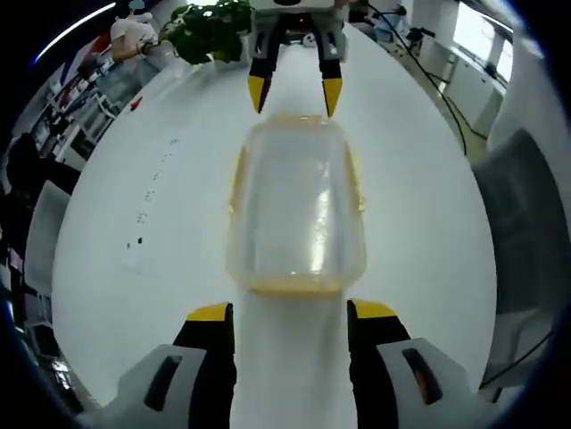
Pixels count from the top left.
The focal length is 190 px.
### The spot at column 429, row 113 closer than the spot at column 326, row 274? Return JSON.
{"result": false}

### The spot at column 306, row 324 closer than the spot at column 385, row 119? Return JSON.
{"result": true}

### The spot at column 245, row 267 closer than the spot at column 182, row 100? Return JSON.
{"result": true}

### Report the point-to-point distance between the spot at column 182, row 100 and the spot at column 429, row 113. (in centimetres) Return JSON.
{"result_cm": 63.8}

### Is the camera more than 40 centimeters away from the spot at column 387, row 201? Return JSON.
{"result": false}

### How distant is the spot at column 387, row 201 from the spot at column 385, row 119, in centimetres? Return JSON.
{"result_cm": 18.5}

